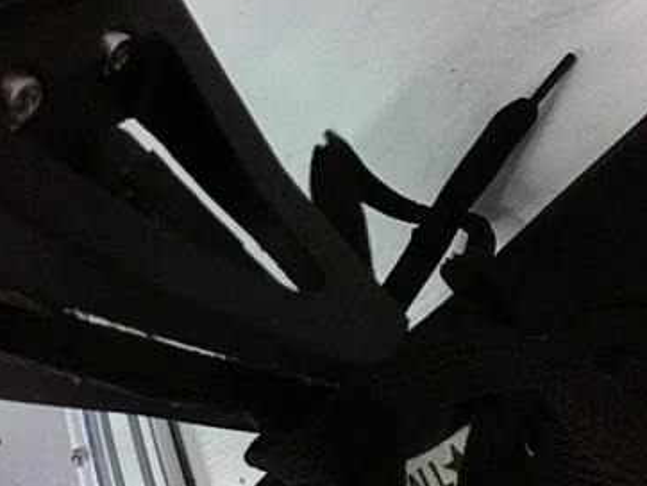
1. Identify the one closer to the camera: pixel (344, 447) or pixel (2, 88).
pixel (2, 88)
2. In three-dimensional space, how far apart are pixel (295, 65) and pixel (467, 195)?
approximately 10.6 cm
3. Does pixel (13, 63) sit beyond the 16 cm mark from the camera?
no
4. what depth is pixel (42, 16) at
approximately 7.8 cm
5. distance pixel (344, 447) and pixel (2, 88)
approximately 7.0 cm
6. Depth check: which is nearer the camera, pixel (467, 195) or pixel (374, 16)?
pixel (467, 195)
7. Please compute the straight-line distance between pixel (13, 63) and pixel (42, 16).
approximately 1.1 cm
